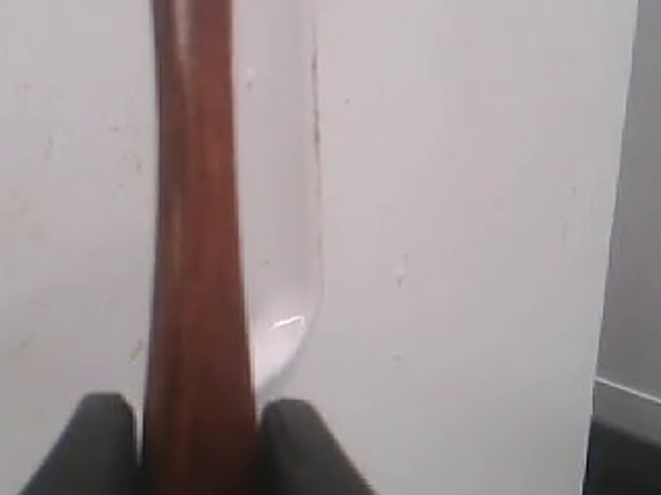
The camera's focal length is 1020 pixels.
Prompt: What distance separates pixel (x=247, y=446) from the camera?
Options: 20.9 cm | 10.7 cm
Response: 10.7 cm

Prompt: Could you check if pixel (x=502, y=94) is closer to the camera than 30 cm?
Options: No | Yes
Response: No

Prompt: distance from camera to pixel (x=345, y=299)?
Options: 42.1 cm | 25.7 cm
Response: 42.1 cm

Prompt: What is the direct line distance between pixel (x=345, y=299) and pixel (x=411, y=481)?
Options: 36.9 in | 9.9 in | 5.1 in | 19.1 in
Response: 5.1 in

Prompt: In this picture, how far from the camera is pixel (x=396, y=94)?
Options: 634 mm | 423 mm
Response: 423 mm

